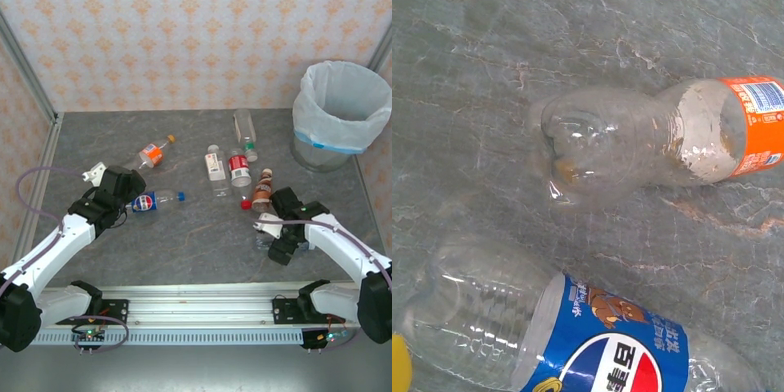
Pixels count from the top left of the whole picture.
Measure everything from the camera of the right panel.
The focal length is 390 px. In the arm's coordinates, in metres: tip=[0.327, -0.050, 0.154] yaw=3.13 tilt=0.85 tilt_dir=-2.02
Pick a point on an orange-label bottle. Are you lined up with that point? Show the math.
Orange-label bottle: at (684, 143)
Spot straight below the gripper: (517, 344)
Gap right in the picture ≈ 0.091 m
Gap up in the picture ≈ 0.110 m
Picture right, in the arm's axes = (cos(yaw), sin(yaw)) = (cos(3.13), sin(3.13)) = (-1.000, 0.012)
Picture up, in the arm's axes = (-sin(yaw), cos(yaw)) = (-0.012, -1.000)
Move = gap right · picture right + gap up · picture up = 0.091 · (-1.000, 0.012) + 0.110 · (-0.012, -1.000) = (-0.092, -0.109) m
Target = tip + move = (0.327, -0.050) + (-0.092, -0.109) = (0.235, -0.159) m
Distance to move = √((-0.092)² + (-0.109)²) = 0.143 m
Lined up (within 0.02 m)? 0.143 ≥ 0.02, so no
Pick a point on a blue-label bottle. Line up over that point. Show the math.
Blue-label bottle: at (604, 369)
Spot straight below the gripper: (517, 344)
Gap right in the picture ≈ 0.040 m
Gap up in the picture ≈ -0.012 m
Picture right, in the arm's axes = (cos(yaw), sin(yaw)) = (cos(3.13), sin(3.13)) = (-1.000, 0.012)
Picture up, in the arm's axes = (-sin(yaw), cos(yaw)) = (-0.012, -1.000)
Move = gap right · picture right + gap up · picture up = 0.040 · (-1.000, 0.012) + (-0.012) · (-0.012, -1.000) = (-0.040, 0.012) m
Target = tip + move = (0.327, -0.050) + (-0.040, 0.012) = (0.287, -0.038) m
Distance to move = √((-0.040)² + 0.012²) = 0.042 m
Already lined up (within 0.02 m)? 0.042 ≥ 0.02, so no
